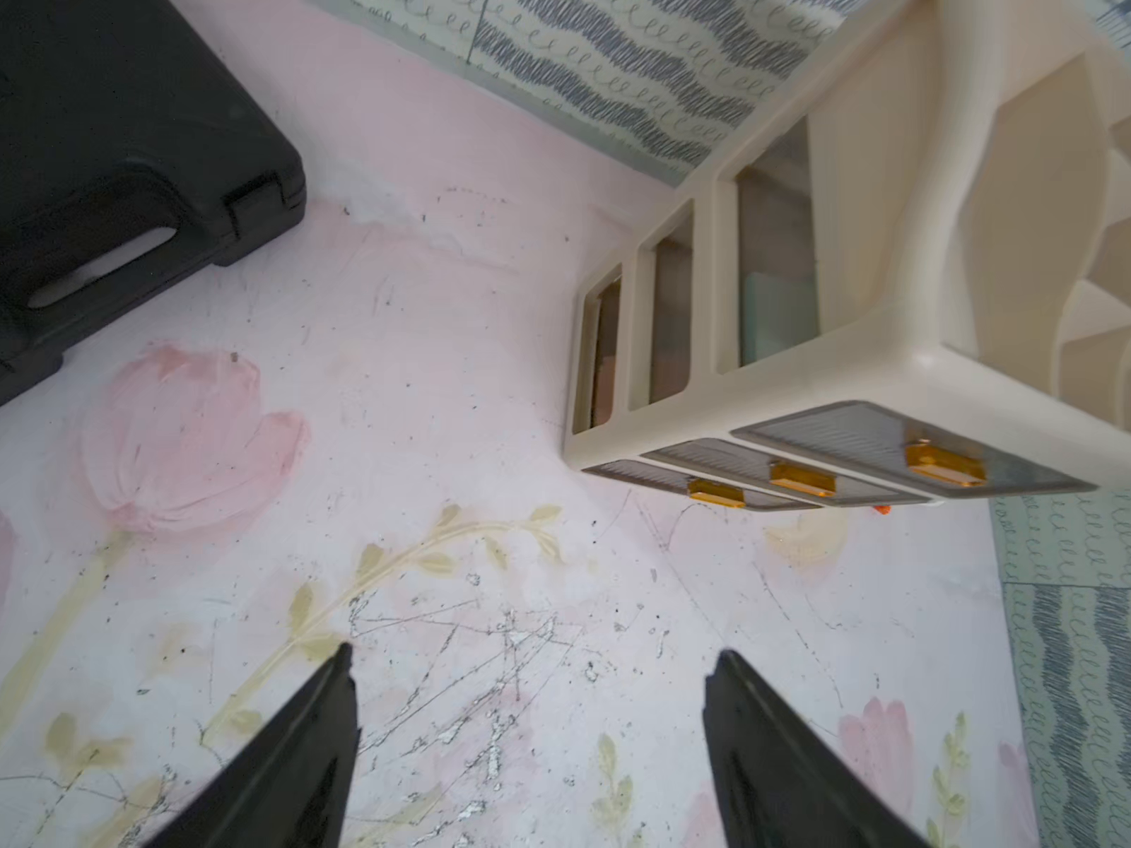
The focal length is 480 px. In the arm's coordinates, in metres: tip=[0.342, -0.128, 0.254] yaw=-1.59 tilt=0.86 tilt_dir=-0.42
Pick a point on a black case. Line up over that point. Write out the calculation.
Black case: pixel (63, 128)
Where the gripper would land: (380, 607)
Gap right in the picture ≈ -0.178 m
Gap up in the picture ≈ 0.216 m
Picture right, in the arm's axes = (cos(yaw), sin(yaw)) = (cos(-1.59), sin(-1.59)) = (-0.019, -1.000)
Picture up, in the arm's axes = (-sin(yaw), cos(yaw)) = (1.000, -0.019)
Move = gap right * picture right + gap up * picture up = -0.178 * (-0.019, -1.000) + 0.216 * (1.000, -0.019) = (0.219, 0.174) m
Target = tip + move = (0.342, -0.128) + (0.219, 0.174) = (0.561, 0.046) m
Distance to move = sqrt(0.219^2 + 0.174^2) = 0.280 m
Lined up before moving (within 0.02 m)? 0.280 >= 0.02, so no
